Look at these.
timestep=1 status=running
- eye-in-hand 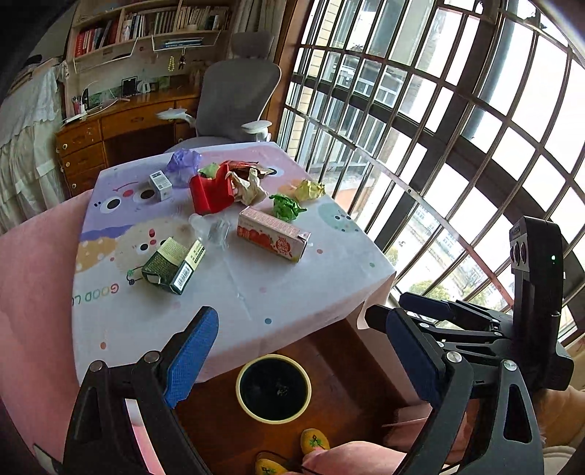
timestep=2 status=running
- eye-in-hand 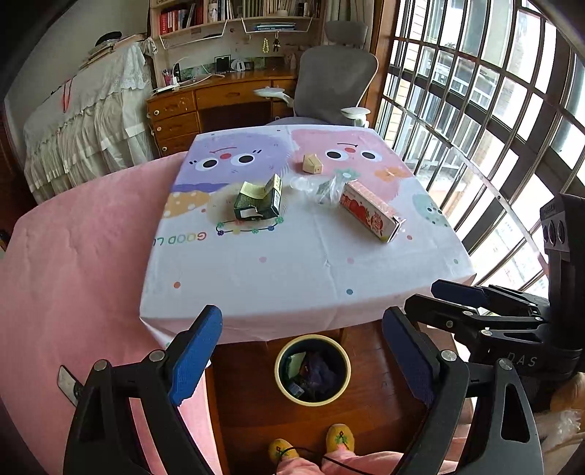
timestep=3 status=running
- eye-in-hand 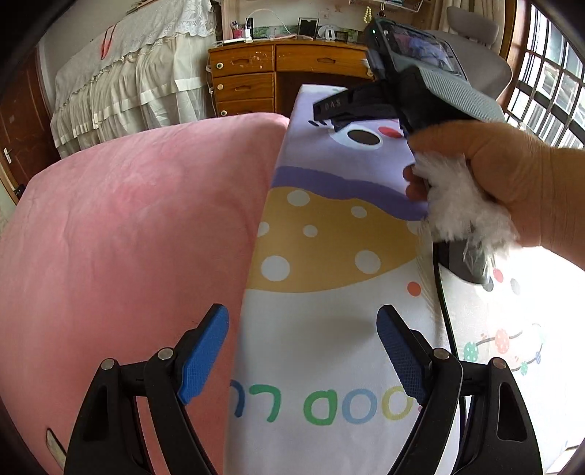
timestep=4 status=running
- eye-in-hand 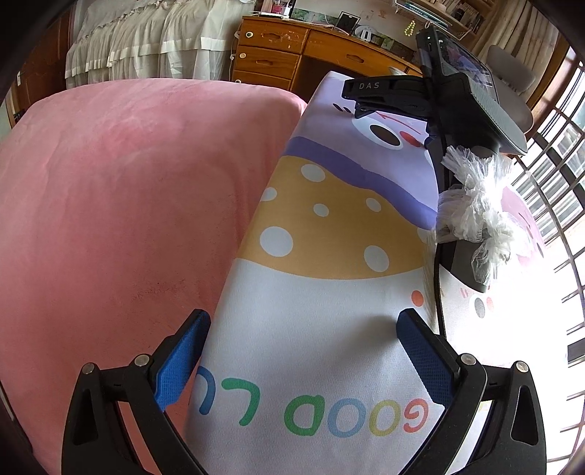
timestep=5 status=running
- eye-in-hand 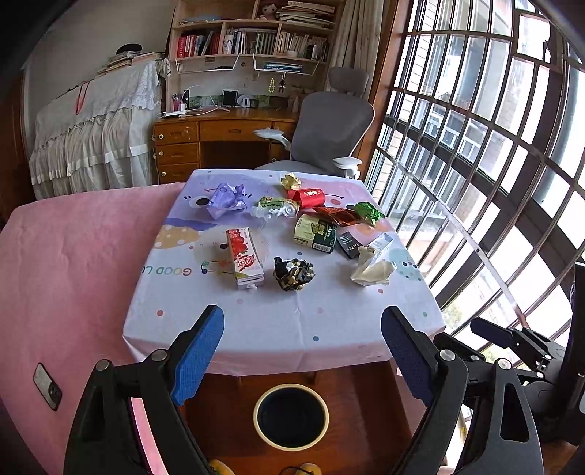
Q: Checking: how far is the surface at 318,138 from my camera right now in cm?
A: 128.3
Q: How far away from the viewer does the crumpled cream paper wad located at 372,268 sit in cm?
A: 45.3
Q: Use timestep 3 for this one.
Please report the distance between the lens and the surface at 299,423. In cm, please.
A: 9.6
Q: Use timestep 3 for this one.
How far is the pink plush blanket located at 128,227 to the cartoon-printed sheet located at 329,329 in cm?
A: 44.7
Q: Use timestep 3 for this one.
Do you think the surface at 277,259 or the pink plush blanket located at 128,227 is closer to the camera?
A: surface at 277,259
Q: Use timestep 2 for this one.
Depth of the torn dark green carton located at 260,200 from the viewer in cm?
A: 45.5
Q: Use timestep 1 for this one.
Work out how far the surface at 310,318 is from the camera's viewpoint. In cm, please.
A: 39.9
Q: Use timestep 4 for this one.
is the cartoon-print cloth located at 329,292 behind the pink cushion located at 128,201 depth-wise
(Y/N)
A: N
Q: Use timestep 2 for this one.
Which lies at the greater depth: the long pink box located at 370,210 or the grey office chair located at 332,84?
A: grey office chair
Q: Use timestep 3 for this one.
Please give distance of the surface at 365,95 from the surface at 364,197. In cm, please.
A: 10.4
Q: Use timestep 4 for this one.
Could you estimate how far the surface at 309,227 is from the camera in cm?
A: 13.5
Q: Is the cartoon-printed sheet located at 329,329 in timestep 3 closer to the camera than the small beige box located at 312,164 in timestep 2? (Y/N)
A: Y
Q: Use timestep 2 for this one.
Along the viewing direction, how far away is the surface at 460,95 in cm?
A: 52.9
